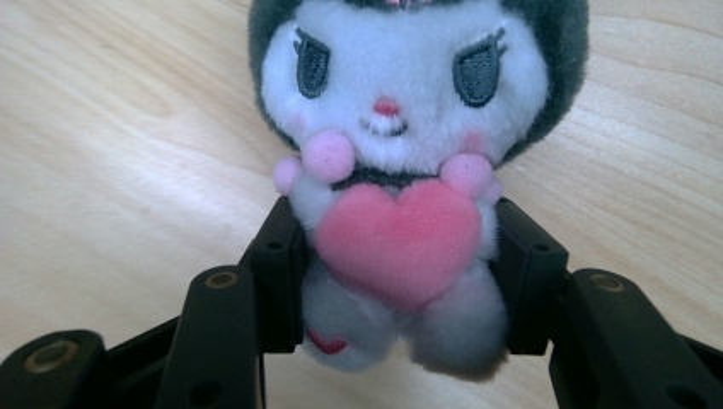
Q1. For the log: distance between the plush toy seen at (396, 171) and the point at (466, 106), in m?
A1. I get 0.019 metres.

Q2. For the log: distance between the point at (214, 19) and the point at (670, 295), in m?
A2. I get 0.209 metres.

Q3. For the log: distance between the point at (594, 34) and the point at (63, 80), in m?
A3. I get 0.206 metres.

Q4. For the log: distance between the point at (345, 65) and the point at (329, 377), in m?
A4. I get 0.128 metres.

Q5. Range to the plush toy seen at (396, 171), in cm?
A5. Somewhere near 7.9 centimetres.

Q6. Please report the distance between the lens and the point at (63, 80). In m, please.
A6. Looks like 0.146 metres.

